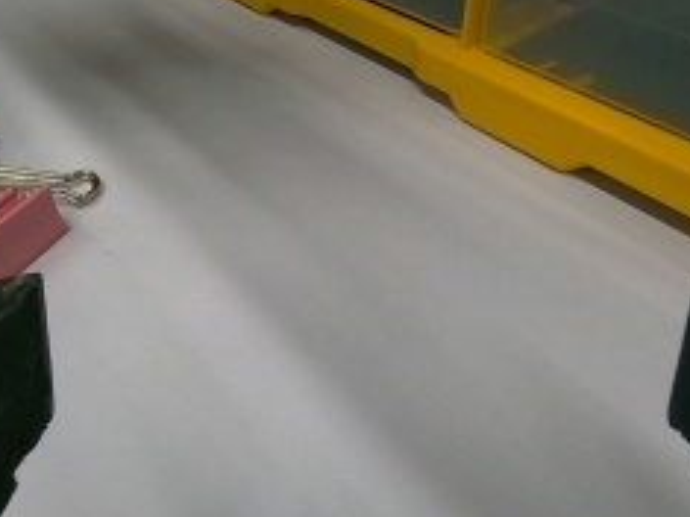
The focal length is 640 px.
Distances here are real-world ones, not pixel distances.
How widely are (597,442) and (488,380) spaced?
0.029m

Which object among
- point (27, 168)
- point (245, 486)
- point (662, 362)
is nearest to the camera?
point (245, 486)

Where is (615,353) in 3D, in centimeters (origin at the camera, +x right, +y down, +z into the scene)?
(7.3, 2.6, 17.9)

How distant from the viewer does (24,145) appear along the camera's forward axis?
0.846 feet

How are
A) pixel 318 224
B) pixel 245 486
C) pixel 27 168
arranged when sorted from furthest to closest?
pixel 27 168
pixel 318 224
pixel 245 486

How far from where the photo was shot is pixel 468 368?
17.6 centimetres

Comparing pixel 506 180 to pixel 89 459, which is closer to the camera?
pixel 89 459

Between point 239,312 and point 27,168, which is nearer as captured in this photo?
point 239,312

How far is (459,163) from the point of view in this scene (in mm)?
243

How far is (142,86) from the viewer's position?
11.42 inches

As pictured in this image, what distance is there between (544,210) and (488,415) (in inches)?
3.38

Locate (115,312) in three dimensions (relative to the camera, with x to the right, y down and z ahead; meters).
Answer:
(-0.070, 0.017, 0.192)

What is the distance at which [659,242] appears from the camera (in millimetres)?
210

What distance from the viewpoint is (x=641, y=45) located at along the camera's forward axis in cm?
20.8

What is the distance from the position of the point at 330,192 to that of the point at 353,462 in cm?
10.5

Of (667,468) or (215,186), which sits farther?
(215,186)

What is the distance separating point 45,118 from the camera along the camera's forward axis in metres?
0.273

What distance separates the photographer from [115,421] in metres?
0.165

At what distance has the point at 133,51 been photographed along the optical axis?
31.6 centimetres

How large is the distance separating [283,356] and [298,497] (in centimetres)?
4.1

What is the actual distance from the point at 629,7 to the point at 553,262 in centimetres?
8.3

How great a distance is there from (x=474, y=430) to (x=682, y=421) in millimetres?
71

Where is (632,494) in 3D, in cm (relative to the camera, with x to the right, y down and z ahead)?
(6.5, 5.4, 15.1)
